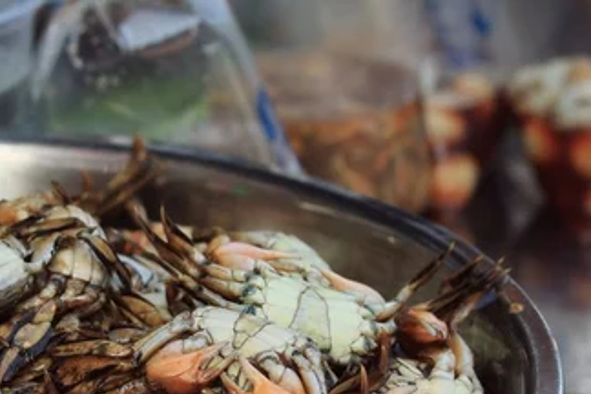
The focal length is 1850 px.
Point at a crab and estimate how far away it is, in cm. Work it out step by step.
Position in the image: (290, 290)
Endpoints: (141, 221), (396, 323)
Size in the image = √((396 - 141)² + (323 - 221)²) = 275 px
Physical size ≈ 7.2 cm
Distance from the camera = focal length · physical size / size in the image = 1850 · 7.2 / 275 = 48.4 cm
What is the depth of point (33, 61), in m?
0.701
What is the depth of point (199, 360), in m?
0.452
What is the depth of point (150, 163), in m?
0.558
